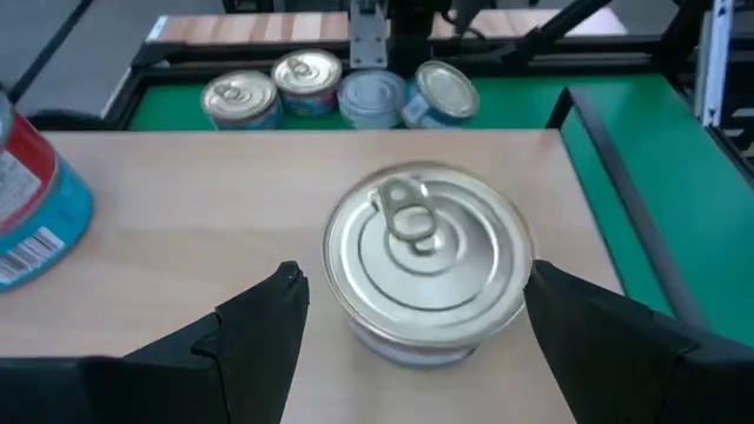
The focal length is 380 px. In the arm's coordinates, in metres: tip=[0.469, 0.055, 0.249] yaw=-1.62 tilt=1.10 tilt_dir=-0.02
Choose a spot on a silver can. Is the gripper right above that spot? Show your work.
Silver can: at (425, 265)
Going straight down, the gripper lands at: (414, 337)
Offset right in the image: about 0.006 m
Offset up in the image: about 0.027 m
Image right, in the arm's axes = (cos(yaw), sin(yaw)) = (cos(-1.62), sin(-1.62)) = (-0.049, -0.999)
Image up, in the arm's axes = (-sin(yaw), cos(yaw)) = (0.999, -0.049)
Move = offset right * image right + offset up * image up = 0.006 * (-0.049, -0.999) + 0.027 * (0.999, -0.049) = (0.027, -0.007) m
New position = tip + move = (0.469, 0.055) + (0.027, -0.007) = (0.496, 0.048) m
Distance to move = sqrt(0.027^2 + (-0.007)^2) = 0.028 m
Lined up (within 0.02 m)? 0.028 >= 0.02, so no
